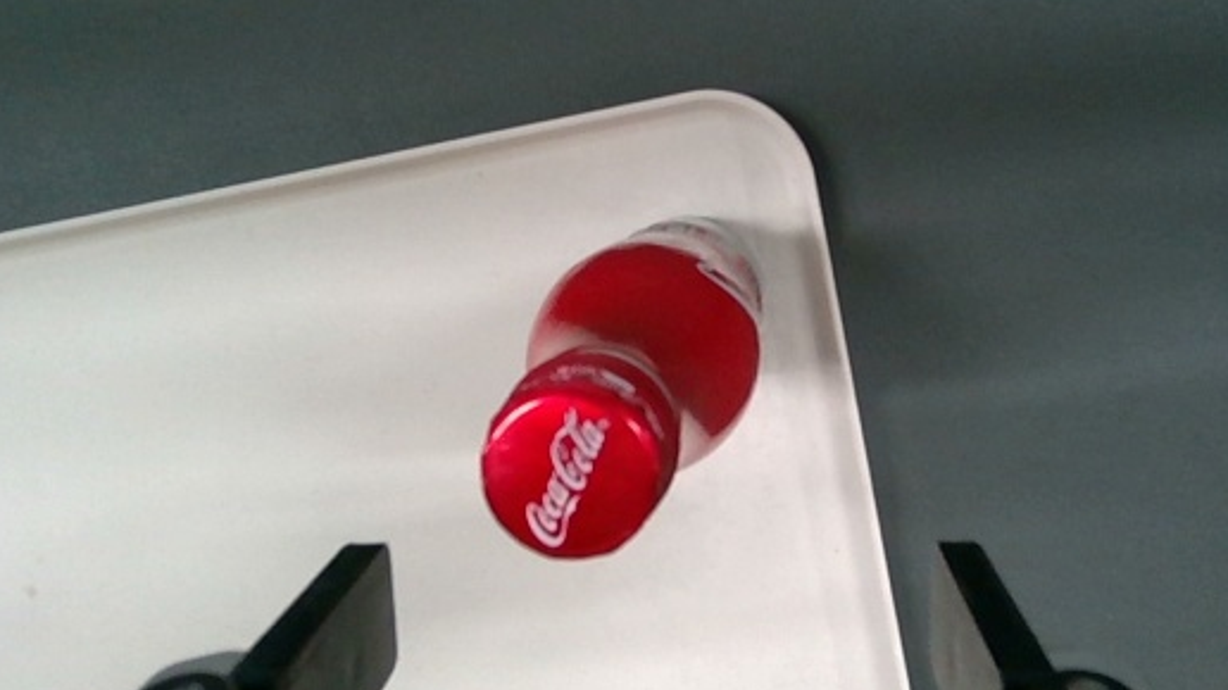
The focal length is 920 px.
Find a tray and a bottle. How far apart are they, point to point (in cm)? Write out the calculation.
Tray: pixel (205, 389), depth: about 31.8 cm
Bottle: pixel (622, 422), depth: about 13.1 cm
Offset across the image: about 16.5 cm
Depth offset = 31.8 - 13.1 = 18.7 cm
Total distance = sqrt(offset across the image^2 + depth offset^2) = sqrt(16.5^2 + 18.7^2) = 24.9 cm
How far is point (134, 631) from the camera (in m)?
0.326
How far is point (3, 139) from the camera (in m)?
0.314
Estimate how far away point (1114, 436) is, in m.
0.306
